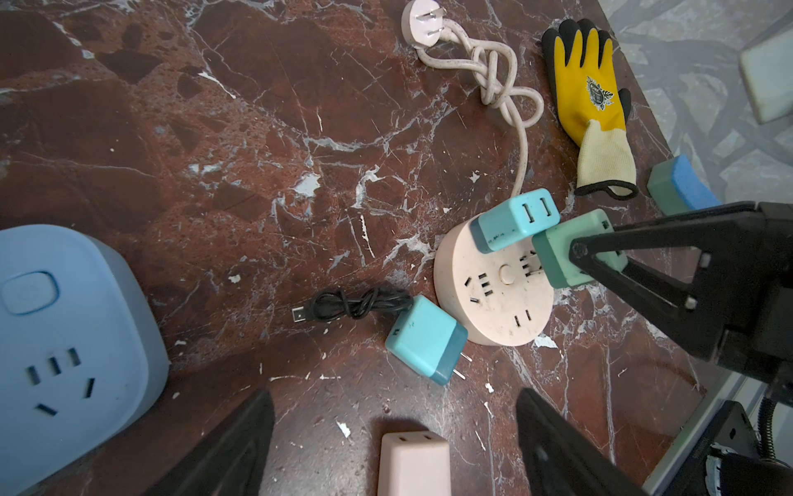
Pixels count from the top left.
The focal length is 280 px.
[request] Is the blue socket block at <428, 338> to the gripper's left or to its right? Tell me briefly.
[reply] Looks like right.
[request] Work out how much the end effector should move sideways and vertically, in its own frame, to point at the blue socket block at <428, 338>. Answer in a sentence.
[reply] You'd move 2.3 cm to the right and 4.7 cm down.
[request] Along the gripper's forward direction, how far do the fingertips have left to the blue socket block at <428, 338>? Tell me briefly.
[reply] 7.8 cm or so.
